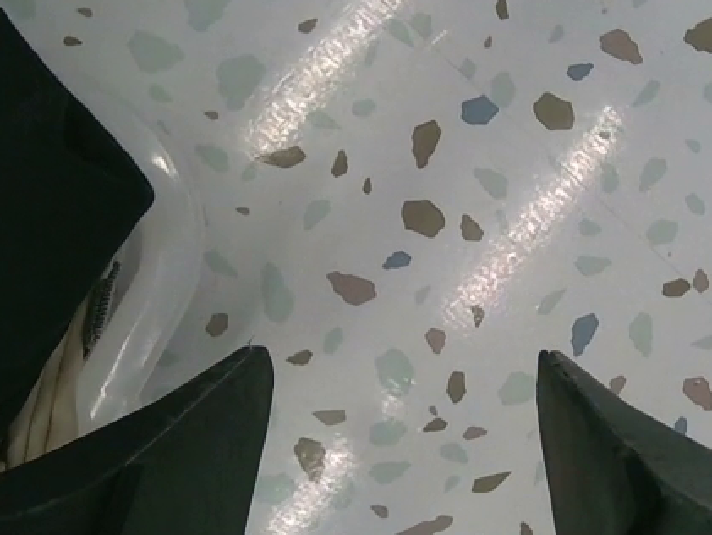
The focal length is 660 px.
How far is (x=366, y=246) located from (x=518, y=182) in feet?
0.23

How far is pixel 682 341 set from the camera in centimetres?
28.7

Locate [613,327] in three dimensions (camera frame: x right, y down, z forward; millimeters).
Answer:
(115, 27, 284)

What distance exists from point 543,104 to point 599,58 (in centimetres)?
3.2

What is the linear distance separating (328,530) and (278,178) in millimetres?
151

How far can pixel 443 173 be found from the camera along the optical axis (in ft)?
0.89

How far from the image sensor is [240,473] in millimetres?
128

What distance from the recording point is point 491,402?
0.936 ft

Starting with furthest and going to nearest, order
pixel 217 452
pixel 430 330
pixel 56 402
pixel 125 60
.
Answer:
pixel 430 330 → pixel 125 60 → pixel 56 402 → pixel 217 452

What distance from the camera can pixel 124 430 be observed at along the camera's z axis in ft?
0.33

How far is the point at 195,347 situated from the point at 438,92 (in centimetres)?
14.2

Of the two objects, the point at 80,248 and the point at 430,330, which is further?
the point at 430,330

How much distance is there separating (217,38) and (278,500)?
0.618 feet

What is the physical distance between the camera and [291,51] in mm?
259

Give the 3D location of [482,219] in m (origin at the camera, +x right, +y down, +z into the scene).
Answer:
(0.054, -0.020, 0.274)

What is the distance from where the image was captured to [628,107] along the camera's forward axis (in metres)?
0.27

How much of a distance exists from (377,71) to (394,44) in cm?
1.3

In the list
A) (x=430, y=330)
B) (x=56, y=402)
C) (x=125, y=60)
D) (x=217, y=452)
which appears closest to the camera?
(x=217, y=452)

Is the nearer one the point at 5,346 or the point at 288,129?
the point at 5,346

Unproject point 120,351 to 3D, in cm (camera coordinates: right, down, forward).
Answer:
(-5.6, 2.0, 16.6)

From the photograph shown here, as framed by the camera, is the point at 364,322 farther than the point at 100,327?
Yes

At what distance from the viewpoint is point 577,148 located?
27.2 cm

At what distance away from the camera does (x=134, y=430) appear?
0.324 ft
